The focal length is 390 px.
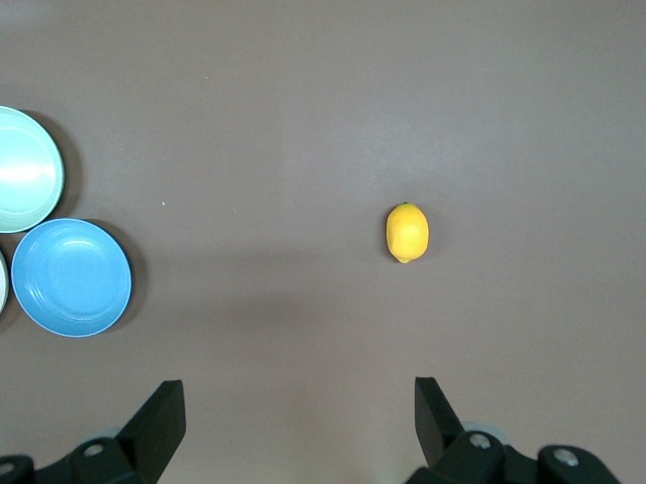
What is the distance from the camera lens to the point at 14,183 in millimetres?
622

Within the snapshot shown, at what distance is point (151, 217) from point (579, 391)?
76.7cm

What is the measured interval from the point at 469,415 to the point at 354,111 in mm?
540

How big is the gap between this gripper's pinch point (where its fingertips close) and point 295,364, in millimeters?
517

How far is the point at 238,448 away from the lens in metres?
0.682

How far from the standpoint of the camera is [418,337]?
0.645 metres

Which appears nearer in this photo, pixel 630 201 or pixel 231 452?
pixel 630 201

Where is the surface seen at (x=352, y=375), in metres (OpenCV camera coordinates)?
(0.046, 0.223, 0.658)

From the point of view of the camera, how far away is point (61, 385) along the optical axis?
677 millimetres

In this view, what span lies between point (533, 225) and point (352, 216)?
28.6 cm

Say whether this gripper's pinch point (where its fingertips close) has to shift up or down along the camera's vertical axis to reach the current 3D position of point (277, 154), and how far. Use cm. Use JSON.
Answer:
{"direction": "up", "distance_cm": 19.9}

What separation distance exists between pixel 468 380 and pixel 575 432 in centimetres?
20.7

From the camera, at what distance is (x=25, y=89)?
612 millimetres

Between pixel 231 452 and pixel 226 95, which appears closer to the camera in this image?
pixel 226 95

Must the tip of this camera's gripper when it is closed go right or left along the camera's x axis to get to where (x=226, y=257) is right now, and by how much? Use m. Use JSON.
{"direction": "left", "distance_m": 0.151}

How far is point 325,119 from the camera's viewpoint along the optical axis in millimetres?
604

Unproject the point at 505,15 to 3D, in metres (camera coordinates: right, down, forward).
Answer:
(0.267, -0.340, 0.575)

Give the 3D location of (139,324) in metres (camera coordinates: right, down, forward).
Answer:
(-0.314, 0.137, 0.658)

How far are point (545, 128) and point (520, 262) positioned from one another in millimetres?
211

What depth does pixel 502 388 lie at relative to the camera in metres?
0.652

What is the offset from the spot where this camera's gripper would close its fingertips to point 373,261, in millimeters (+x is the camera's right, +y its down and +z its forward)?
(89, -31, 468)

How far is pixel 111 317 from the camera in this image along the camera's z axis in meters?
0.633

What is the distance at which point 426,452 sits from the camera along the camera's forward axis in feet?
0.435

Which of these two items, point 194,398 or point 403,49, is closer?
point 403,49

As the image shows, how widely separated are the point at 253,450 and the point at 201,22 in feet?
2.328
